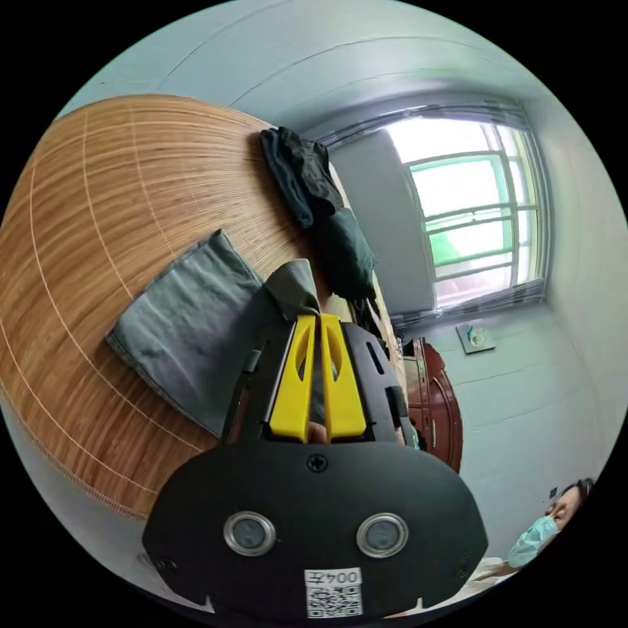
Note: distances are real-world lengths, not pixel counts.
Q: What is the Euclidean distance between the spot at (443, 302) and the spot at (265, 231)? A rough figure will do.
A: roughly 299 cm
Q: Determine whether the spot at (422, 279) is positioned at a distance of less than 400 cm from the camera. (yes/no)
A: yes
Q: Please tell me the depth of the spot at (422, 351) as seen from the camera. A rough figure will do.
A: roughly 228 cm
